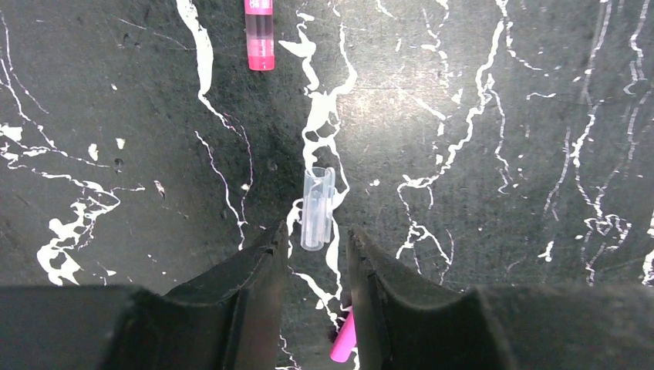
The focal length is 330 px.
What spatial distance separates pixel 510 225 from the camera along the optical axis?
0.607 ft

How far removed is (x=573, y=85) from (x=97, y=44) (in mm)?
197

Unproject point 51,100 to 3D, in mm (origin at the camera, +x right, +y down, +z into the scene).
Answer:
(-101, -33, 124)

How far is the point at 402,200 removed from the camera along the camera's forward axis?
0.167m

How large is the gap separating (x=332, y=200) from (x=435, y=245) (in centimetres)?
6.9

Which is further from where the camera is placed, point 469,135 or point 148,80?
point 469,135

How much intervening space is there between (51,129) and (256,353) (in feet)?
0.394

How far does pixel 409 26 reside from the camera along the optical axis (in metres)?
0.128

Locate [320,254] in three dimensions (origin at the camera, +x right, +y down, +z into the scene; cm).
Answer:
(0.0, 3.5, 17.7)

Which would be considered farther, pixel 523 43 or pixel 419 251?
pixel 419 251

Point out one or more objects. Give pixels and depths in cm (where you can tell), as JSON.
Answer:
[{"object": "magenta cap", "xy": [344, 339], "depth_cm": 20.0}, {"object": "pink pen", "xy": [260, 35], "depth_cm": 11.6}, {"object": "small clear cap", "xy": [317, 210]}]

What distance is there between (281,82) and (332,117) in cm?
2.6

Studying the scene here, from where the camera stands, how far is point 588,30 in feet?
0.454

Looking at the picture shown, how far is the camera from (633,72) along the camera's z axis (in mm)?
150

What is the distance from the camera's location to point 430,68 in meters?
0.137

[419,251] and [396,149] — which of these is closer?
[396,149]

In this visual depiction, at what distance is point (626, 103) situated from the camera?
0.158m

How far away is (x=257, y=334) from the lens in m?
0.080
